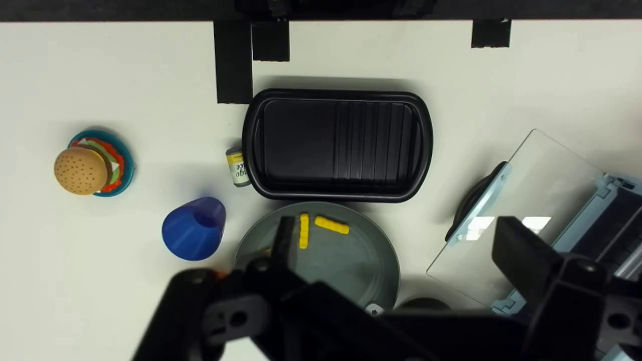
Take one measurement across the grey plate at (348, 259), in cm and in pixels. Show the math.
Physical size ≈ 22.9 cm
Edge pixels: (256, 223), (399, 272)
Size in pixels = √((399 − 256)² + (272 − 223)²) = 151 px
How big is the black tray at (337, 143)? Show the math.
Physical size ≈ 25.9 cm
Edge pixels: (243, 142), (432, 148)
Size in pixels = √((432 − 243)² + (148 − 142)²) = 189 px
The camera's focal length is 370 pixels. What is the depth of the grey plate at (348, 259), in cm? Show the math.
Distance = focal length × physical size / size in pixels = 370 × 22.9 / 151 = 56.1 cm
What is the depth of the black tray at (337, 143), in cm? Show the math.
Distance = focal length × physical size / size in pixels = 370 × 25.9 / 189 = 50.7 cm
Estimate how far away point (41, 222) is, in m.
0.578
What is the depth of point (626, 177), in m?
0.492
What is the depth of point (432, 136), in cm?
50.2
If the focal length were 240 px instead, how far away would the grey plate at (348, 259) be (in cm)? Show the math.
Distance = focal length × physical size / size in pixels = 240 × 22.9 / 151 = 36.4 cm
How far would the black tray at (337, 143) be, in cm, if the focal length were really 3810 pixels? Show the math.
Distance = focal length × physical size / size in pixels = 3810 × 25.9 / 189 = 522.1 cm
